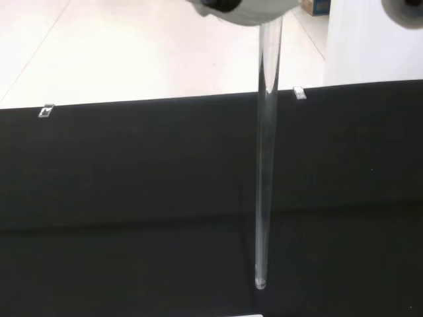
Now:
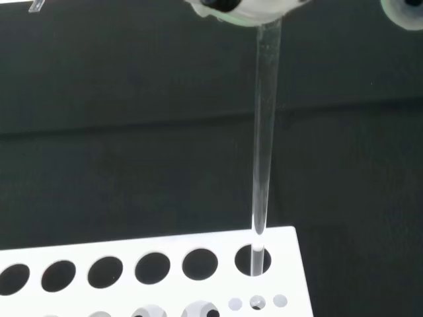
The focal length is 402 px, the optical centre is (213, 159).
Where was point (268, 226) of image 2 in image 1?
[243, 313]
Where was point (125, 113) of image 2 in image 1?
[124, 212]
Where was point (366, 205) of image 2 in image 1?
[321, 295]
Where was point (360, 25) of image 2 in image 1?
[316, 140]
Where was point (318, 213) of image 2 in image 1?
[283, 302]
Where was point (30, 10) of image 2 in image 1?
[40, 117]
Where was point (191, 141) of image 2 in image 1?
[179, 237]
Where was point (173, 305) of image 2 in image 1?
out of view
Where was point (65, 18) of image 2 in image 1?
[72, 125]
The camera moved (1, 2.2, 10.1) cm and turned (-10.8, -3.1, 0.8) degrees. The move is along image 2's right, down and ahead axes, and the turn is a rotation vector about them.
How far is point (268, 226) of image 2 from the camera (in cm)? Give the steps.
Same point in image 1: (243, 313)
Lens distortion: small
With the camera's turn undone = (243, 313) rotated by (10.8, 3.1, -0.8) degrees = (264, 231)
Parallax in y = 231 − 226 = 5 px, too small to triangulate
Depth by eye ≈ 36.2 cm
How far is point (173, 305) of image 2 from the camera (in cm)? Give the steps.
Same point in image 1: out of view, so can't triangulate
Depth by eye ≈ 22.8 cm
